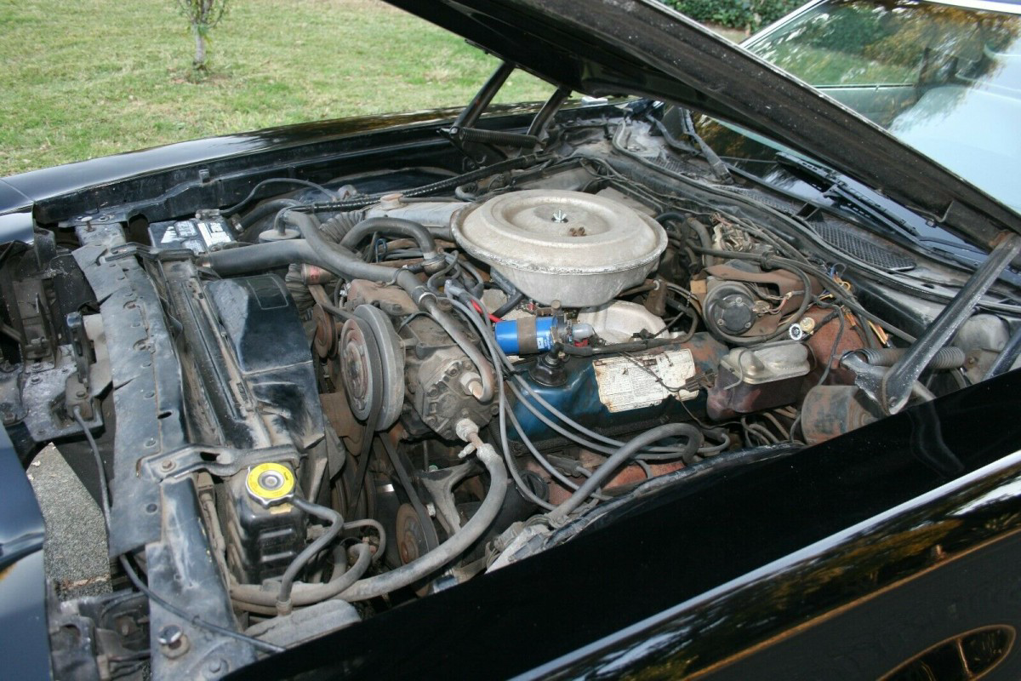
From this vantage point, how far off is the wiper blade at x=852, y=196? Use a full sentence.
Answer: In this image, the depth of the wiper blade at x=852, y=196 is roughly 2.11m.
Longest side of the round air filter lid — how long? Use a full sentence.
Answer: The longest visible dimension of the round air filter lid is 0.36m.
Quick one: depth of the battery? Tell me briefly.
Answer: The depth at the battery is 2.15m.
Compute the depth of the radiator hose at x=352, y=270 in camera coordinates. Use a full sentence.
Answer: Relative to the camera, the radiator hose at x=352, y=270 sits at a depth of 1.90m.
